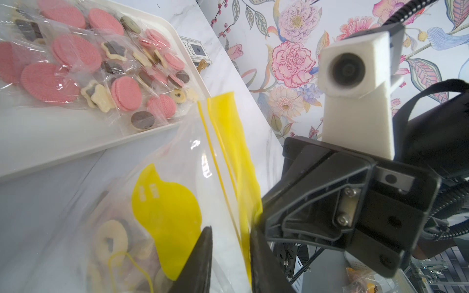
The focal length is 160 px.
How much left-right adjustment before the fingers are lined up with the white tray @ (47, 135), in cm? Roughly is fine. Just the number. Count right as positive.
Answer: -19
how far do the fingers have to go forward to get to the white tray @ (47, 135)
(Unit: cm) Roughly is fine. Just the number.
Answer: 9
